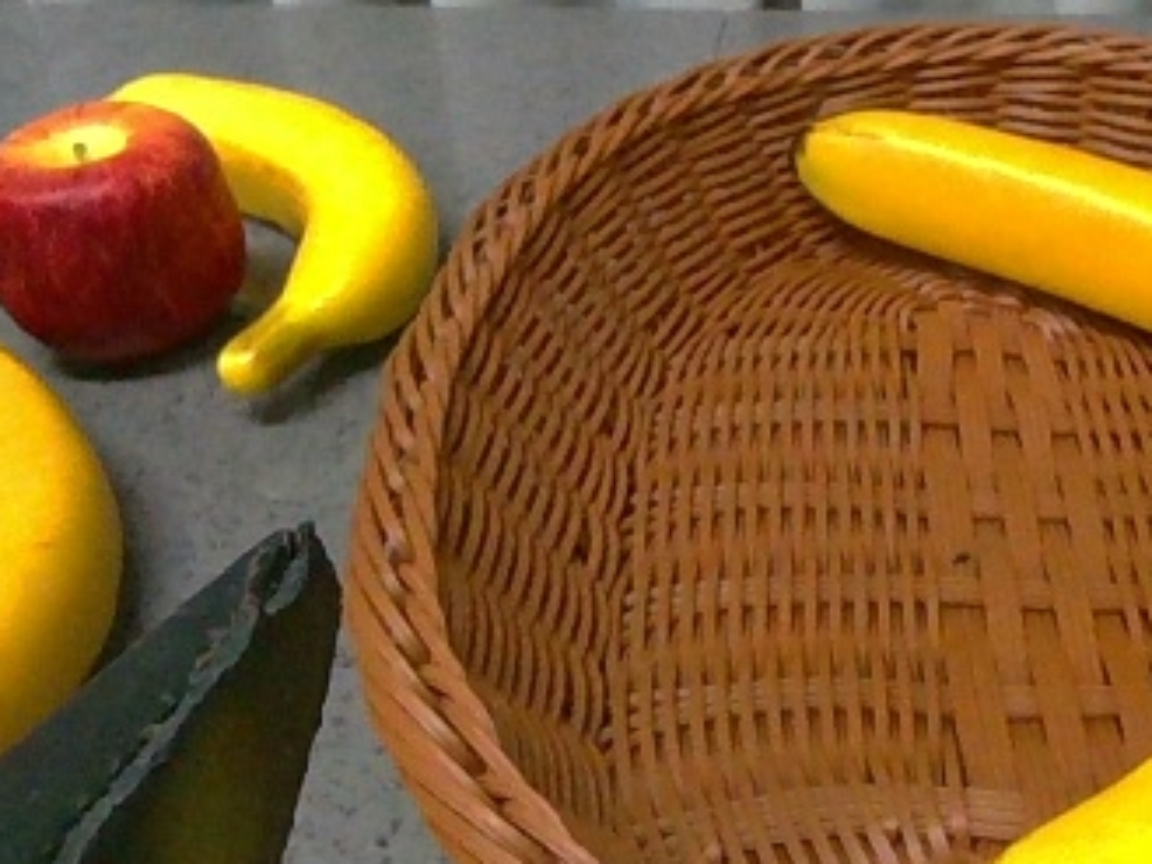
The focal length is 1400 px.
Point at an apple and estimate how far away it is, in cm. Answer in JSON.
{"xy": [106, 225], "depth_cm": 36.1}
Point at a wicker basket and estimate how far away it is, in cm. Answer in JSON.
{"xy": [793, 554], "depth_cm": 30.8}
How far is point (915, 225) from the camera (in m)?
0.390
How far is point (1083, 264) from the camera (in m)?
0.367
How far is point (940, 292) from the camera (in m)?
0.399
